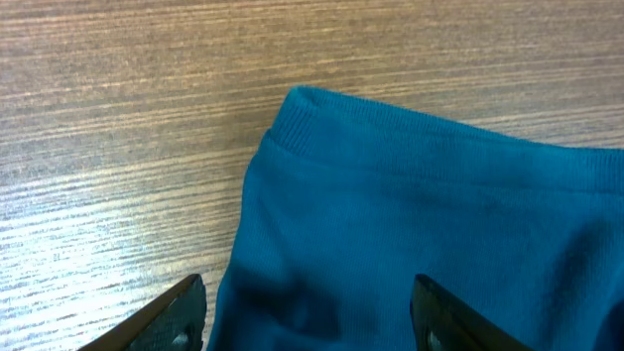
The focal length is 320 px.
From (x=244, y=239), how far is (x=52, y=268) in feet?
0.22

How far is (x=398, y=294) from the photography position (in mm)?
121

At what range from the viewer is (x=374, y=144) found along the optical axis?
0.13m

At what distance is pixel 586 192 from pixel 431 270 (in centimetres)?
7.7

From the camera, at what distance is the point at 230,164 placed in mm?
123

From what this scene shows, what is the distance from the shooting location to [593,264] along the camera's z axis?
0.13 meters

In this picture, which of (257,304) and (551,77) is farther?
(551,77)

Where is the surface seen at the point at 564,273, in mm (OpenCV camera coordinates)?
(102, 39, 129)

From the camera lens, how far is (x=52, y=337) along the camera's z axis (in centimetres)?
10.5

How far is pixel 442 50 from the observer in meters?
0.14

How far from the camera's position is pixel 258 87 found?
0.428 feet

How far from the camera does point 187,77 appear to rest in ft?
0.42

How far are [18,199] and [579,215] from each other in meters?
0.22

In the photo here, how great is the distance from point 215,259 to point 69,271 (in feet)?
0.16

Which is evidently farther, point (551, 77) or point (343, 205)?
point (551, 77)

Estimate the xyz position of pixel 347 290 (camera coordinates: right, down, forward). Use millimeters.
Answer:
(13, 42, 119)

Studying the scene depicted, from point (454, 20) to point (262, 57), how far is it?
0.09 m

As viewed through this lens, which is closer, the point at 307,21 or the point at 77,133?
the point at 77,133

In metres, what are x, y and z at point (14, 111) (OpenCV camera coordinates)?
(-0.110, -0.024, 0.117)

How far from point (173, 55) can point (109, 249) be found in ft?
0.26

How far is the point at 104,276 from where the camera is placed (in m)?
0.11
